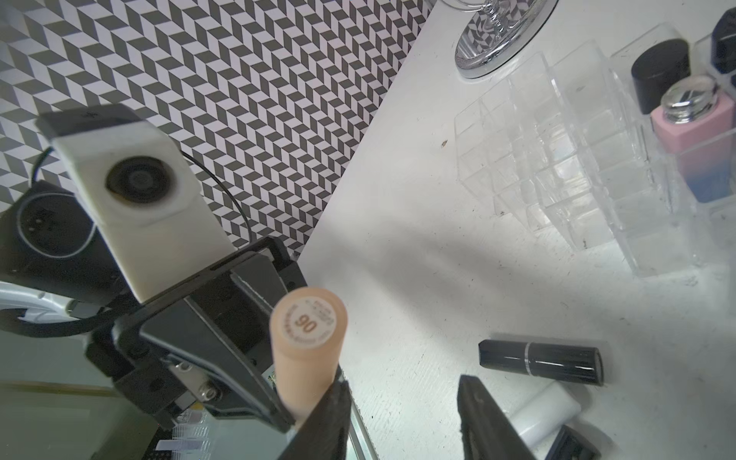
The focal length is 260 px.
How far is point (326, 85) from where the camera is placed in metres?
0.593

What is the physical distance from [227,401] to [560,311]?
210mm

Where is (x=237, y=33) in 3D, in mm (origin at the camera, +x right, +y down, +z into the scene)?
(-290, -370, 489)

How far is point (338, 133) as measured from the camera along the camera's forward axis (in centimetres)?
63.8

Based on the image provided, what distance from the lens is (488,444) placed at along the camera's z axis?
0.062m

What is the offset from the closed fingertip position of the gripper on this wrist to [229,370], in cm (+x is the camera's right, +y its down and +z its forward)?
(-7.0, -0.2, 1.0)

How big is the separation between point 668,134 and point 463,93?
313 mm

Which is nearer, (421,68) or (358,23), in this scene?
(421,68)

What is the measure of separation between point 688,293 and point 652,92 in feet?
0.340

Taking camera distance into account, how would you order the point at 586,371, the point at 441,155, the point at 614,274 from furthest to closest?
the point at 441,155, the point at 614,274, the point at 586,371

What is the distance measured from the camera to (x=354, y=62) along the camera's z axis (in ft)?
1.996

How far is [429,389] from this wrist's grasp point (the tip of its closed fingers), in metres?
0.156

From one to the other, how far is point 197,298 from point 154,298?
0.061 ft

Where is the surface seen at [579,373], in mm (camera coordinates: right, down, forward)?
(110, 71, 148)

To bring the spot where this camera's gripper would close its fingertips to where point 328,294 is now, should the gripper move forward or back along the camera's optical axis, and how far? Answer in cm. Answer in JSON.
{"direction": "back", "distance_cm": 1.9}

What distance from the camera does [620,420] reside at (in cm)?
14.1

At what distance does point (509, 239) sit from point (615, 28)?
0.216m

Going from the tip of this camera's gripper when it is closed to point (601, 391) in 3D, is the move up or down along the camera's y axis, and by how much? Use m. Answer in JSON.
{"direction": "down", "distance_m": 0.032}

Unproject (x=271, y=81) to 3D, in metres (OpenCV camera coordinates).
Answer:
(-0.246, -0.315, 0.540)

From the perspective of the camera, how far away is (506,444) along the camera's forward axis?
2.43 inches

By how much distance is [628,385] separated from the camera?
144 mm

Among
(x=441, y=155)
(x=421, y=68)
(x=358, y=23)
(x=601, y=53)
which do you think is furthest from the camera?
(x=358, y=23)

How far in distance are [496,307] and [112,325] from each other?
24.4 cm

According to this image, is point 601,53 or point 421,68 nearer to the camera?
point 601,53

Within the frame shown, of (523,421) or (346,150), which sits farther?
(346,150)

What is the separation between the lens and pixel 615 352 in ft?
0.502

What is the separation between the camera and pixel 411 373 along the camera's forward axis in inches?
9.78
